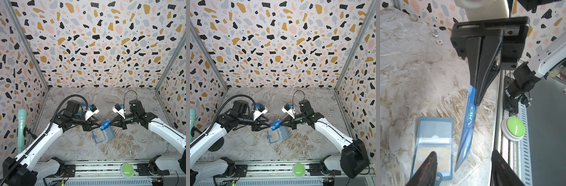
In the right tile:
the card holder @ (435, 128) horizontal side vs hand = left
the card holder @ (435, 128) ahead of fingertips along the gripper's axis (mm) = 180
